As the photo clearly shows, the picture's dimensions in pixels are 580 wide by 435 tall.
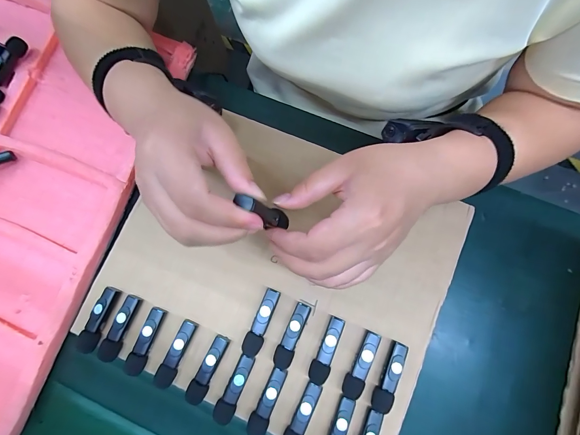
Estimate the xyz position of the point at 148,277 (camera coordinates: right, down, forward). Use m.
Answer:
(-0.154, 0.065, 0.324)

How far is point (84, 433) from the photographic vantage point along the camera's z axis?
1.114 ft

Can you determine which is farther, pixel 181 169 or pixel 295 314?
pixel 295 314

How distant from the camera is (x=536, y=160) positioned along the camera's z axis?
0.888ft

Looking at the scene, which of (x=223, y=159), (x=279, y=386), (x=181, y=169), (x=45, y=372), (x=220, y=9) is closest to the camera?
(x=181, y=169)

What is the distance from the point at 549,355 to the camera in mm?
320

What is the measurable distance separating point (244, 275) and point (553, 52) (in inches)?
12.72

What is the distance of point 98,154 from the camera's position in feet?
1.181

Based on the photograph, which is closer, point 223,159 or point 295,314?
point 223,159

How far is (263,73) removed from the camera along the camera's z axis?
43.2cm

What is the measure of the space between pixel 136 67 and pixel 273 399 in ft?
1.048

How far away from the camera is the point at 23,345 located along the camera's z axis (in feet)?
1.023

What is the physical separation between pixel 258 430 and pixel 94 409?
0.196 meters

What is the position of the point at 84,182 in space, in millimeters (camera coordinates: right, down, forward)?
(-244, -41, 354)

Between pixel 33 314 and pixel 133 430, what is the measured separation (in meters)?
0.168

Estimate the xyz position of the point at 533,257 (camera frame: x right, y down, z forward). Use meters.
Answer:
(0.280, 0.046, 0.343)

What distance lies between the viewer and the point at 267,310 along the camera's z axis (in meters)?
0.298

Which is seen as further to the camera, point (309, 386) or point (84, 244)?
point (84, 244)

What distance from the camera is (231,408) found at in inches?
11.30

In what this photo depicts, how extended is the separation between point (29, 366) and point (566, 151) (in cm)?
56.7

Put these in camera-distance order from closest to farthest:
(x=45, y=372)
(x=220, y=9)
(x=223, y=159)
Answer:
1. (x=223, y=159)
2. (x=45, y=372)
3. (x=220, y=9)

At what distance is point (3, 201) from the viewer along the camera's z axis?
35.7 centimetres

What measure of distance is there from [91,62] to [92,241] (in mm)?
186
